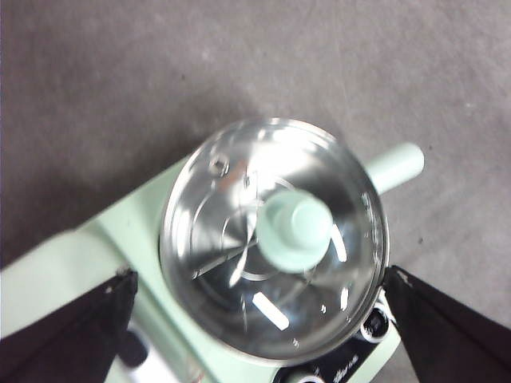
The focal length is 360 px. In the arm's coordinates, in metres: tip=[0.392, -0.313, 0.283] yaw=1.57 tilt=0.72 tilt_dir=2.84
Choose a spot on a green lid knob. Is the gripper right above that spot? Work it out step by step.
Green lid knob: pixel (293, 227)
Going straight down, the gripper lands at: (216, 296)
Offset right in the picture ≈ 0.033 m
Offset up in the picture ≈ 0.033 m
Picture right, in the arm's axes = (cos(yaw), sin(yaw)) = (cos(1.57), sin(1.57)) = (0.001, 1.000)
Picture up, in the arm's axes = (-sin(yaw), cos(yaw)) = (-1.000, 0.001)
Move = offset right · picture right + offset up · picture up = 0.033 · (0.001, 1.000) + 0.033 · (-1.000, 0.001) = (-0.033, 0.033) m
Target = tip + move = (0.392, -0.313) + (-0.033, 0.033) = (0.359, -0.280) m
Length of the move = √((-0.033)² + 0.033²) = 0.047 m
Lined up (within 0.02 m)? 0.047 ≥ 0.02, so no
